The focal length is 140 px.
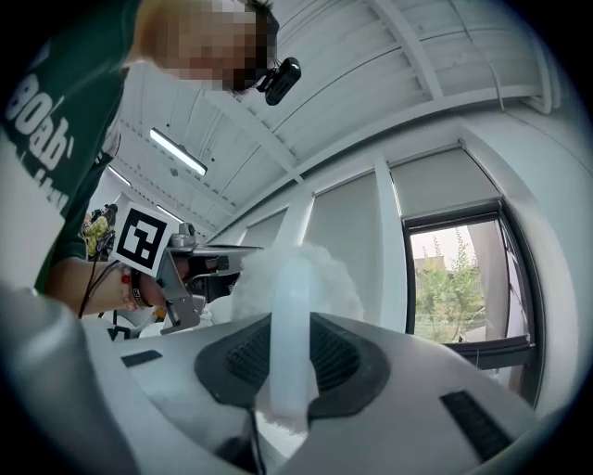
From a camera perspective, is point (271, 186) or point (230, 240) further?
point (230, 240)

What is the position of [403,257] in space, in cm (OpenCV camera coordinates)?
(48.9, 8.4, 54.2)

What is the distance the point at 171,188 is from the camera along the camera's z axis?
2.816 meters

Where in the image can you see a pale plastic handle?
(292, 340)

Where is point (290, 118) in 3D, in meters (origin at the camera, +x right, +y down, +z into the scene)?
(-0.055, -1.260, 1.196)

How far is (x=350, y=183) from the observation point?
1300 mm

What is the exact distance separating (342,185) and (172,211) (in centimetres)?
488.5

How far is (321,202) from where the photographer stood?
4.805 ft

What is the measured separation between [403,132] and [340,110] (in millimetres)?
610

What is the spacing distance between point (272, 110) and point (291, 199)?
1.061 metres

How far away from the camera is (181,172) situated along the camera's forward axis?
2.167 meters

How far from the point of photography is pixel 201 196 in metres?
2.812

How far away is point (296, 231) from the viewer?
136.0 centimetres

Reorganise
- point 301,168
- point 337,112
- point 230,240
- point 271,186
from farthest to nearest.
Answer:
point 230,240, point 271,186, point 301,168, point 337,112

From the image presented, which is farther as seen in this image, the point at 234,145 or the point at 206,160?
the point at 206,160

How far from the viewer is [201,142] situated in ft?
5.244

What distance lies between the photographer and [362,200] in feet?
3.520

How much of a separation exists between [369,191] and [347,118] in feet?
2.543
